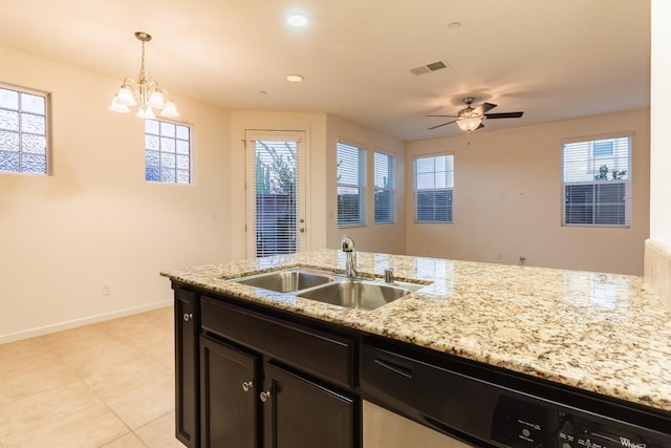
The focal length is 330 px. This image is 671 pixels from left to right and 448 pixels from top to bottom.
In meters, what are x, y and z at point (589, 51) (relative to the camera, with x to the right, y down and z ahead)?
(2.38, -1.61, 3.08)

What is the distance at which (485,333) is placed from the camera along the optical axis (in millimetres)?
812

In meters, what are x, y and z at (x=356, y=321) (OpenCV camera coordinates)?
(0.06, 0.27, 0.90)

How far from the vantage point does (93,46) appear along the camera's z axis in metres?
2.95

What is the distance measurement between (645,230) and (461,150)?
3035mm

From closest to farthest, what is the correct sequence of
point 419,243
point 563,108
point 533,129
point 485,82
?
1. point 485,82
2. point 563,108
3. point 533,129
4. point 419,243

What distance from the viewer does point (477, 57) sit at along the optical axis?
10.4ft

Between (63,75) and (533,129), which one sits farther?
(533,129)

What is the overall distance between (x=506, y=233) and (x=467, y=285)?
5368mm

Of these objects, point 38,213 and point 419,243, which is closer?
point 38,213

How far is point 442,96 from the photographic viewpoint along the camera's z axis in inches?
167

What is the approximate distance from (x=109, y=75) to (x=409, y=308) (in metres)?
4.17

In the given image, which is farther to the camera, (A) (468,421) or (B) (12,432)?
(B) (12,432)

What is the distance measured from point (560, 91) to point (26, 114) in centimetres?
586

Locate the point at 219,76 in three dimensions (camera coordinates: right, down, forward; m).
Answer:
(-1.26, -1.61, 3.60)

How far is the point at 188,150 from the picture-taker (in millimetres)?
4430

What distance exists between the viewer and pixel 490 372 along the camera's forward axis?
2.32 ft

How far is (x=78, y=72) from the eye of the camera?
3402mm

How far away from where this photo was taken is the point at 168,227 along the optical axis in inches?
165

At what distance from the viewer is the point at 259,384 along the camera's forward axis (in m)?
1.21

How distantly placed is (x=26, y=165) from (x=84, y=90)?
3.08ft

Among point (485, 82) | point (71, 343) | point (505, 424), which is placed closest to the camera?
point (505, 424)

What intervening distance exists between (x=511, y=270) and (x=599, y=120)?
16.7 feet
